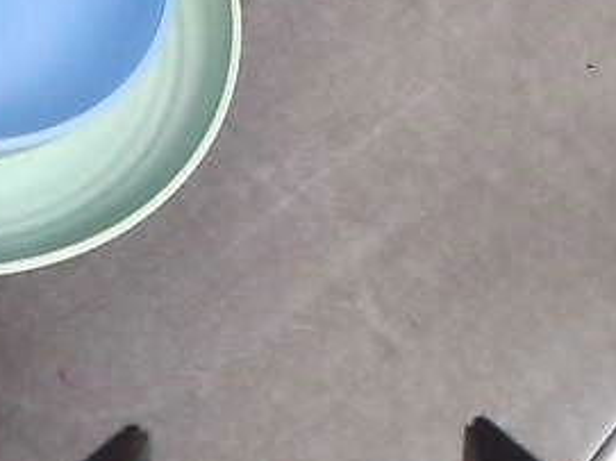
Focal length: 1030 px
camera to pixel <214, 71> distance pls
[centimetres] Maybe 34.8 cm.
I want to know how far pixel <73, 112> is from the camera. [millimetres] Depth: 316 mm.
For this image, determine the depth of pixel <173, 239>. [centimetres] That's 35.4 cm.
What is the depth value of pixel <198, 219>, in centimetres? It's 36.0 cm away.
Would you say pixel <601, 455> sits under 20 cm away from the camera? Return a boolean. False
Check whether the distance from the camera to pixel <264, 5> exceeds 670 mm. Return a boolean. False
